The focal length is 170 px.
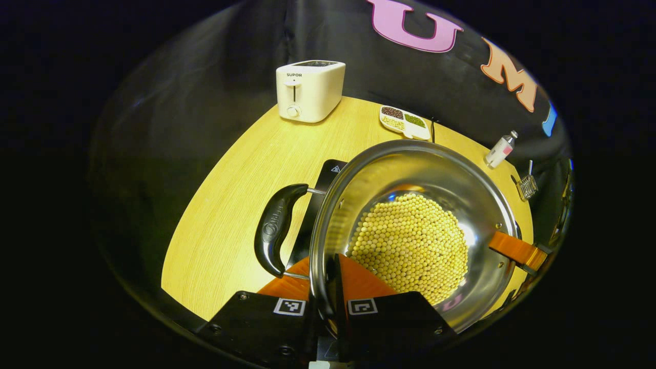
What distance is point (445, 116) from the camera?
447mm

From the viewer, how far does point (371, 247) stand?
16.3 cm

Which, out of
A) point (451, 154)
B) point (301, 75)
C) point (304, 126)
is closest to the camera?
point (451, 154)

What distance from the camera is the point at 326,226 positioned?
110 mm

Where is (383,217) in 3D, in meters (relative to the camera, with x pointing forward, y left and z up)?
(0.185, -0.067, -0.040)

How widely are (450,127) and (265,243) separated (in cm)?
72.1

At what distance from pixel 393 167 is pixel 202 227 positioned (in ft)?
0.881

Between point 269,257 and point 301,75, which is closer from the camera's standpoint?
point 269,257

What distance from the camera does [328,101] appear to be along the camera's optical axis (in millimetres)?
298

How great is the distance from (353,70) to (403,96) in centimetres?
20.8

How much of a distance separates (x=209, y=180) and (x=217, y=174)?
0.018 metres

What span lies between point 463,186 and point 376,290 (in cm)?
18.6

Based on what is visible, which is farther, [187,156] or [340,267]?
[187,156]

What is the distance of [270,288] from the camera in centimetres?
7.9

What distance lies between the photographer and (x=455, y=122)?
44.1 centimetres

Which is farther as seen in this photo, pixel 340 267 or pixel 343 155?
pixel 343 155

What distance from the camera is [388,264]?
0.151 m

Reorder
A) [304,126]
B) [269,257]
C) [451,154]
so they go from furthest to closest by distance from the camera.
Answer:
1. [304,126]
2. [451,154]
3. [269,257]

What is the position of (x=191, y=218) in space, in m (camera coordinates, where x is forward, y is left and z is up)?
(0.186, 0.209, -0.053)

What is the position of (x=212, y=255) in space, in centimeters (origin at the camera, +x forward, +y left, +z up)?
(16.2, 15.3, -10.2)

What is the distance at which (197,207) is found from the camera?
0.196 meters

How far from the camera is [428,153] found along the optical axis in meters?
0.145

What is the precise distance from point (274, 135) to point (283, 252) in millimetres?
241
